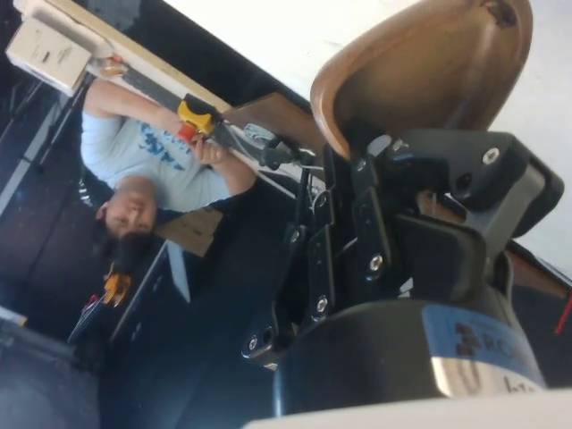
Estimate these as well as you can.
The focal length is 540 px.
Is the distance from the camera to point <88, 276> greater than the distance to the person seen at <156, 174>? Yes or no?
Yes.

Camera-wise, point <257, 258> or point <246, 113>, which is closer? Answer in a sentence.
Of point <257, 258> and point <246, 113>, nearest the camera position is point <246, 113>.

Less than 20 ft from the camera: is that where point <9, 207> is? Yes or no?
Yes.

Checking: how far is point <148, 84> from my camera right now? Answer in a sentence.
Relative to the camera, point <148, 84> sits at a depth of 4.6 ft.

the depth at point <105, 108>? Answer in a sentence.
From where the picture was taken, point <105, 108> is about 5.5 ft away.

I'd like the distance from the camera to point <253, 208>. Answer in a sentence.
The photo places point <253, 208> at a depth of 10.9 ft.

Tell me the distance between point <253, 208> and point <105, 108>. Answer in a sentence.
The distance separating point <253, 208> and point <105, 108> is roughly 5.5 ft.

